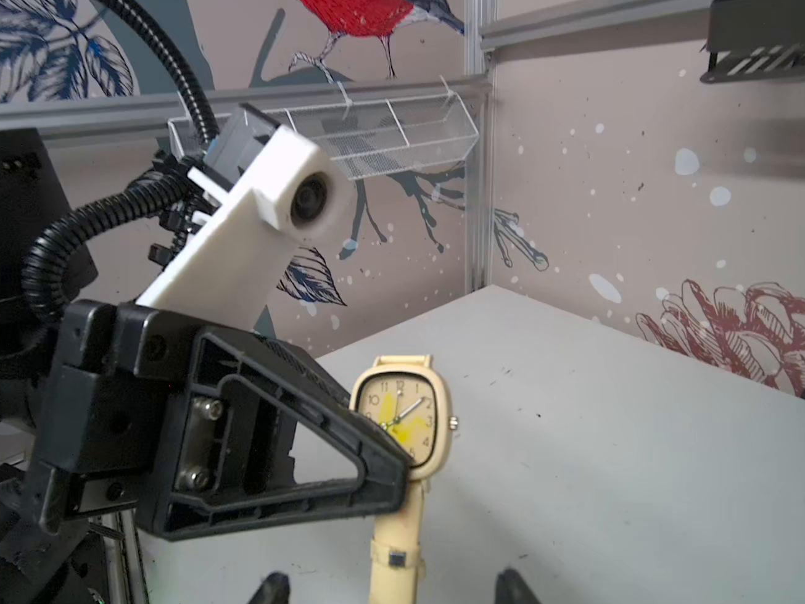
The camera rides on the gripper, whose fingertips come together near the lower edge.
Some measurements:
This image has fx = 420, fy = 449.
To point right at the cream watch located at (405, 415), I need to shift 0.003 metres right and 0.013 metres up.
